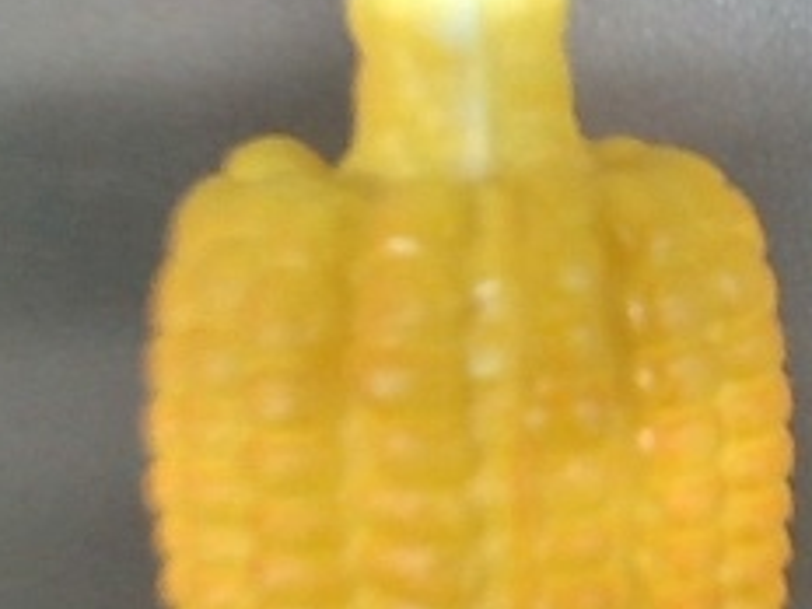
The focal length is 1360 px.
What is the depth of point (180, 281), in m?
0.107
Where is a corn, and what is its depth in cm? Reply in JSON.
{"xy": [470, 449], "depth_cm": 9.9}
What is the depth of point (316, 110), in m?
0.153
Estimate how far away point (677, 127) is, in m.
0.152
